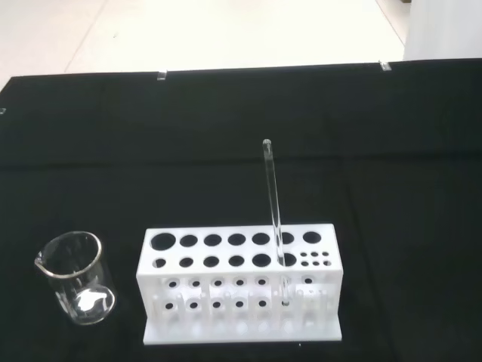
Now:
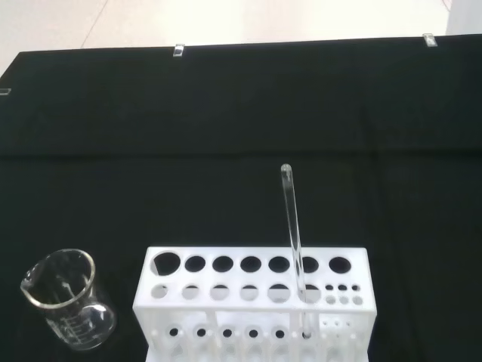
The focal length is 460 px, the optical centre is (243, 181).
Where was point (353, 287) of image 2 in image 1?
[323, 253]
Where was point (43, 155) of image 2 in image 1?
[40, 164]
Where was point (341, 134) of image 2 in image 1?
[311, 143]
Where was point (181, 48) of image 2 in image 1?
[164, 73]
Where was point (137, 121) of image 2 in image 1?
[126, 134]
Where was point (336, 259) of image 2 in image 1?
[309, 233]
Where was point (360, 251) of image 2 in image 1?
[328, 226]
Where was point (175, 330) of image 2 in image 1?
[170, 304]
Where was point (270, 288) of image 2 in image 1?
[254, 257]
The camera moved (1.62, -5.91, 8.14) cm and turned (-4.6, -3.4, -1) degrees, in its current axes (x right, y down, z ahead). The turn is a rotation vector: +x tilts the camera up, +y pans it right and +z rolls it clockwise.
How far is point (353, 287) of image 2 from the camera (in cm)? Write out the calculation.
Match in image 1: (323, 253)
Lens distortion: small
Without the rotation = (323, 253) rotated by (4.6, 3.4, 1) degrees = (350, 218)
Parallax in y = 218 - 287 = -69 px
Pixels from centre = 218 - 181 = 37 px
Depth = (focal length * move down - pixels from centre * move ahead) / parallax = (460 * (-5.91) - 37 * 8.14) / (-69) = (-2718.6 - 301.18) / (-69) = -3019.78 / (-69) = 43.8 cm
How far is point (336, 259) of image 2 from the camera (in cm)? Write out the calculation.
Match in image 1: (309, 233)
Lens distortion: small
Without the rotation = (309, 233) rotated by (4.6, 3.4, 1) degrees = (336, 198)
Parallax in y = 198 - 259 = -61 px
Pixels from centre = 198 - 181 = 17 px
Depth = (focal length * move down - pixels from centre * move ahead) / parallax = (460 * (-5.91) - 17 * 8.14) / (-61) = (-2718.6 - 138.38) / (-61) = -2856.98 / (-61) = 46.8 cm
